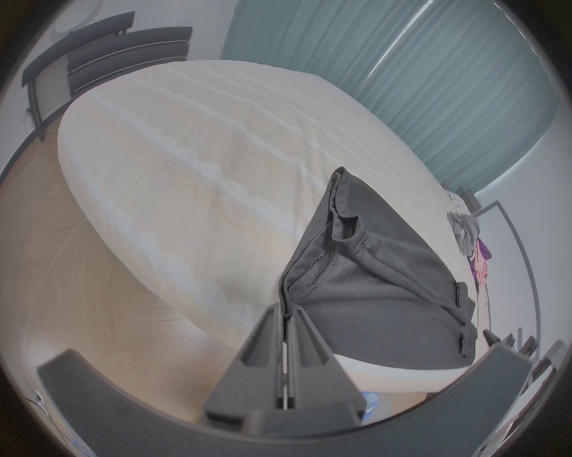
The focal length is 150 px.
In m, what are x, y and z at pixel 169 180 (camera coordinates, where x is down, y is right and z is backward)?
(-0.039, -0.092, -0.102)

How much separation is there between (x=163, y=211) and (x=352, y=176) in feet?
0.665

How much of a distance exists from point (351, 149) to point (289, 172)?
190mm

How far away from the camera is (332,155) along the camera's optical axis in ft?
0.732

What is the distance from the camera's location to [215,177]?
122 millimetres

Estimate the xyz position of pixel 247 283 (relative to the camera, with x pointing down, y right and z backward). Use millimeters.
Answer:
(36, -26, -98)

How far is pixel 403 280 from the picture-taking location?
0.160 meters

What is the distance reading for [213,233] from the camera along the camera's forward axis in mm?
103

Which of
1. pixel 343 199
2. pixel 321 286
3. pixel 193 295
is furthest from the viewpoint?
pixel 343 199

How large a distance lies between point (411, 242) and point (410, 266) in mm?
43

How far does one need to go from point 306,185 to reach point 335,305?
123 mm

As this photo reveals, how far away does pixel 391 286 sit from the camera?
0.506 feet

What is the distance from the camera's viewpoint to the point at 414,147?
115.2 cm

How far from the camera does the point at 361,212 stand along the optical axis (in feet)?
0.572

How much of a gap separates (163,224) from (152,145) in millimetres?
87

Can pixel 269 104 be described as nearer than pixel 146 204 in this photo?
No

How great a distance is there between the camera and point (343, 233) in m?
0.146

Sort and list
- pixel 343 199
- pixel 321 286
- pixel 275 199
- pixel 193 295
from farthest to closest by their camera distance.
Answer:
pixel 343 199 → pixel 275 199 → pixel 321 286 → pixel 193 295

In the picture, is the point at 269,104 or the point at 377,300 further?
the point at 269,104

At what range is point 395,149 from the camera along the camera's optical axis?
52.3 cm

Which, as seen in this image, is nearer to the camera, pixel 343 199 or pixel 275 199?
pixel 275 199

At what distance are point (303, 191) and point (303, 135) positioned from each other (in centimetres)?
11.6

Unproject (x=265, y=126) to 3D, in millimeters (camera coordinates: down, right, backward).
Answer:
(-140, -27, -186)
